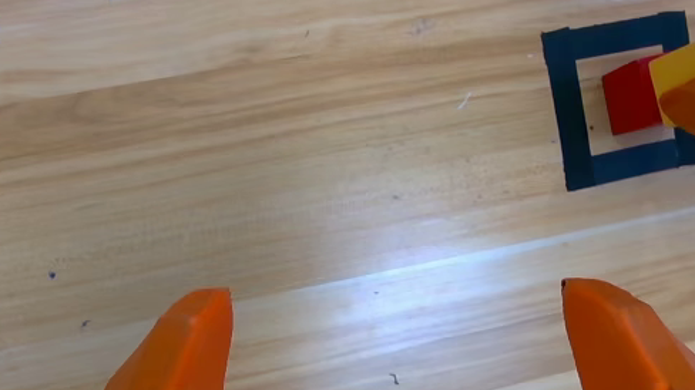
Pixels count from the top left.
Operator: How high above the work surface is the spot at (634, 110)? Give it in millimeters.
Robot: around 25mm
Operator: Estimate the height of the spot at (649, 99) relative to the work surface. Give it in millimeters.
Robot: around 39mm
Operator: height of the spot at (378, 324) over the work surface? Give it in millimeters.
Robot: around 0mm
